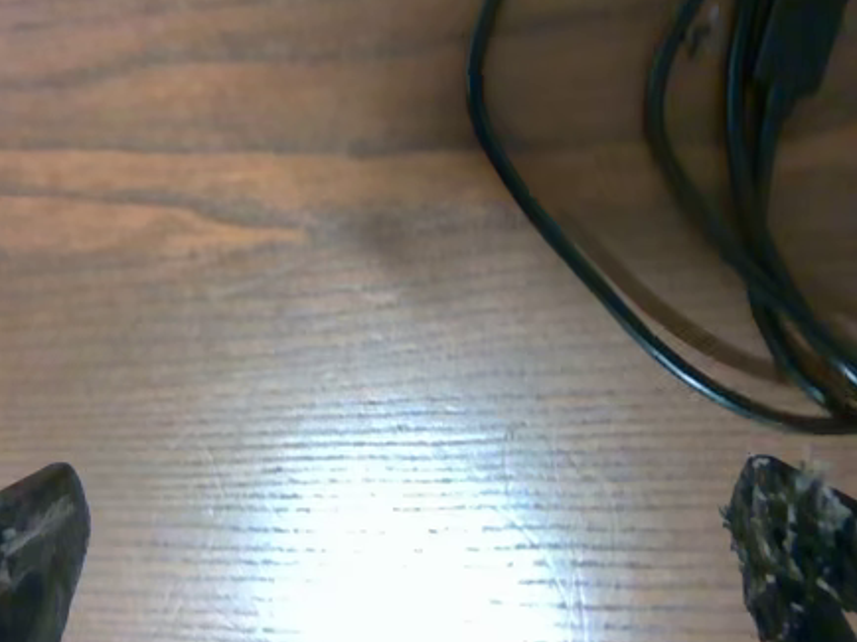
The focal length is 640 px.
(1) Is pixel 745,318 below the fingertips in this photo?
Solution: no
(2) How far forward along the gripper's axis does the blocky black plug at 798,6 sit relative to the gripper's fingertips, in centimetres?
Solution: ~8.4 centimetres
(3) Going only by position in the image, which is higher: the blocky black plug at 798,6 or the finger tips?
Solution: the blocky black plug at 798,6
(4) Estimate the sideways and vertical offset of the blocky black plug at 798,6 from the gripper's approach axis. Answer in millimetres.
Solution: 89 millimetres right, 72 millimetres up
